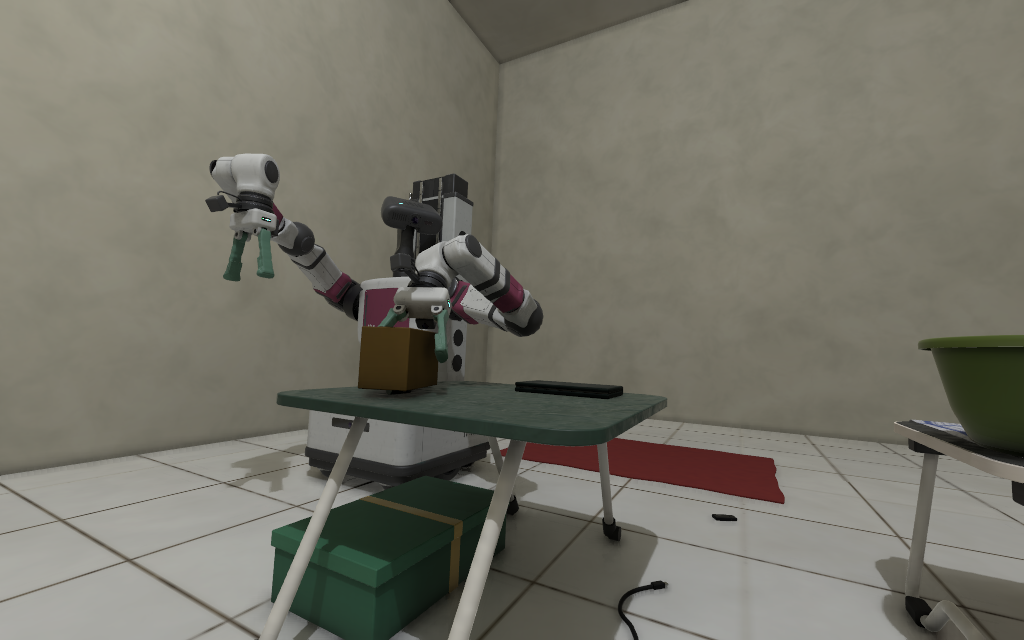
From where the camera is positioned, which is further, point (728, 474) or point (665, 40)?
point (665, 40)

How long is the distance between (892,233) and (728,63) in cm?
136.0

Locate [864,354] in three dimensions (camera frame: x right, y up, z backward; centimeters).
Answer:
(179.8, -17.6, -214.6)

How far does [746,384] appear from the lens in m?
2.381

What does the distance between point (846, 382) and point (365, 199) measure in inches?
104.57

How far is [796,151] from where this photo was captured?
2369mm

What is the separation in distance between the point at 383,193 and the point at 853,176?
251.3cm

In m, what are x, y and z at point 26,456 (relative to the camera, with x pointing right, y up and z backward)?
(-1.310, -0.368, -1.135)

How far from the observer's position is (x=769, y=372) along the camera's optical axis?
2334mm

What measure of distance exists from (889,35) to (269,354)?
3440 millimetres

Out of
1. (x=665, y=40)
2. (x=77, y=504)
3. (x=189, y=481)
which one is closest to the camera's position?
(x=77, y=504)

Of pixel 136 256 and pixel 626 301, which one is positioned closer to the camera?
pixel 136 256

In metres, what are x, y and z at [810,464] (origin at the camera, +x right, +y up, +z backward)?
(1.112, -0.538, -1.567)

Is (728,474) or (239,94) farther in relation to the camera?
(239,94)

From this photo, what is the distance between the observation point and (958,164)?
2043mm

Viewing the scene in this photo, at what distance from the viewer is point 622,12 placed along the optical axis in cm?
284.7

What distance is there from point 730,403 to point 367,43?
2.783m

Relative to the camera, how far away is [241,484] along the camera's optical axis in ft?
3.602

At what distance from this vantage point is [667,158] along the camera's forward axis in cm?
270.4

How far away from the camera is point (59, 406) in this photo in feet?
3.907

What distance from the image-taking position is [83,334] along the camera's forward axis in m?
1.235

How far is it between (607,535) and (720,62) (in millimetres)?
2901

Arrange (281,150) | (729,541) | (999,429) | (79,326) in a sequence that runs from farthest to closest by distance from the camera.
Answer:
(281,150) > (79,326) > (729,541) > (999,429)
